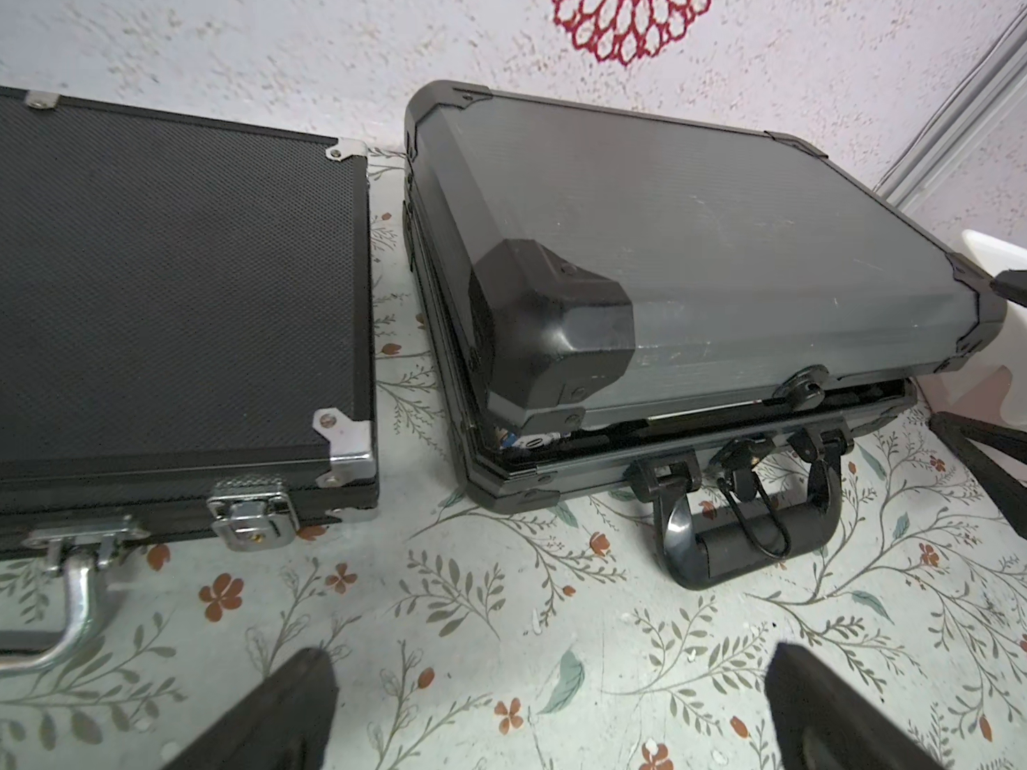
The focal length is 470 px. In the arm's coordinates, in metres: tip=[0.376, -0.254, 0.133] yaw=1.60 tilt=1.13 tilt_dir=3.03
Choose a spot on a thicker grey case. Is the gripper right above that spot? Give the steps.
Thicker grey case: pixel (687, 230)
Where the gripper would land: (480, 722)
Error right in the picture ≈ 0.058 m
Error up in the picture ≈ 0.165 m
Picture right, in the arm's axes = (cos(yaw), sin(yaw)) = (cos(1.60), sin(1.60)) = (-0.029, 1.000)
Picture up, in the arm's axes = (-sin(yaw), cos(yaw)) = (-1.000, -0.029)
Move = error right × picture right + error up × picture up = 0.058 × (-0.029, 1.000) + 0.165 × (-1.000, -0.029) = (-0.167, 0.053) m
New position = tip + move = (0.376, -0.254) + (-0.167, 0.053) = (0.209, -0.201) m
Length of the move = √((-0.167)² + 0.053²) = 0.175 m
Lined up (within 0.02 m)? 0.175 ≥ 0.02, so no
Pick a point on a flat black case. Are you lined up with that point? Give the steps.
Flat black case: pixel (143, 281)
Where the gripper would land: (480, 722)
Error right in the picture ≈ -0.158 m
Error up in the picture ≈ 0.136 m
Picture right, in the arm's axes = (cos(yaw), sin(yaw)) = (cos(1.60), sin(1.60)) = (-0.029, 1.000)
Picture up, in the arm's axes = (-sin(yaw), cos(yaw)) = (-1.000, -0.029)
Move = error right × picture right + error up × picture up = -0.158 × (-0.029, 1.000) + 0.136 × (-1.000, -0.029) = (-0.131, -0.162) m
New position = tip + move = (0.376, -0.254) + (-0.131, -0.162) = (0.245, -0.416) m
Length of the move = √((-0.131)² + (-0.162)²) = 0.208 m
Lined up (within 0.02 m)? 0.208 ≥ 0.02, so no
